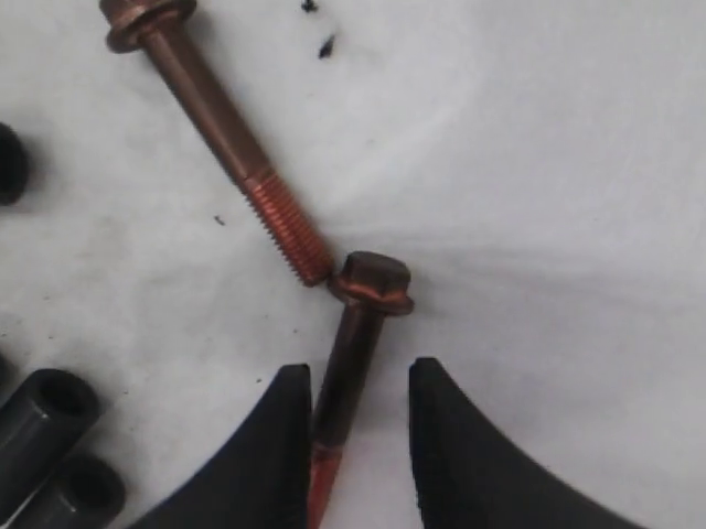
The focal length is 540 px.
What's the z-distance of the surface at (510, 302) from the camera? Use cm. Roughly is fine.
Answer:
13 centimetres
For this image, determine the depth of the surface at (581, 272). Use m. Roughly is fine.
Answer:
0.13 metres
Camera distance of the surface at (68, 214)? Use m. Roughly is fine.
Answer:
0.12 metres
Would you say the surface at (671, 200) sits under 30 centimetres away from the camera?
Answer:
yes
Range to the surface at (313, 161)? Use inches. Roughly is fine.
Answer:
5 inches
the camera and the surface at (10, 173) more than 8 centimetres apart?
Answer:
yes
